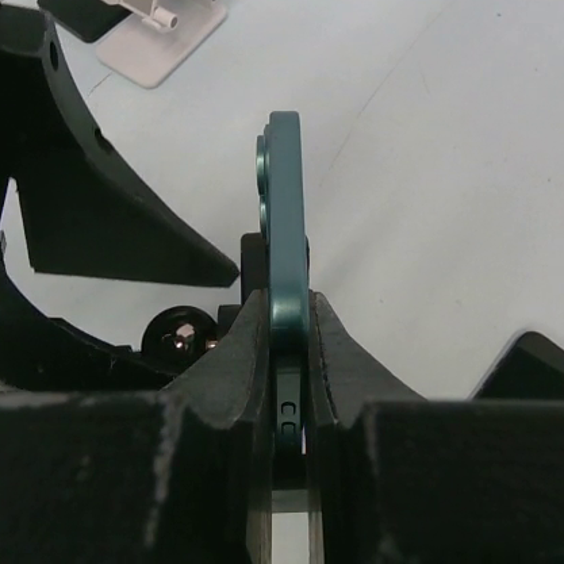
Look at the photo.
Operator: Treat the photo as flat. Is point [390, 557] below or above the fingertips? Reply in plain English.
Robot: In the photo, point [390, 557] is below the fingertips.
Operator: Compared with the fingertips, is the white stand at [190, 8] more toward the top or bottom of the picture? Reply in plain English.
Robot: The white stand at [190, 8] is closer to the top edge than the fingertips.
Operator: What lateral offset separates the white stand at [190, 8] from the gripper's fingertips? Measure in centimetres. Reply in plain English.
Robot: The left/right displacement of the white stand relative to the tool tip is 9.1 centimetres to the left.
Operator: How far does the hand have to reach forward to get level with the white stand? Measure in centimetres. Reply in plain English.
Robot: For the fingertips to be even with the white stand, the arm must advance 37.5 centimetres.
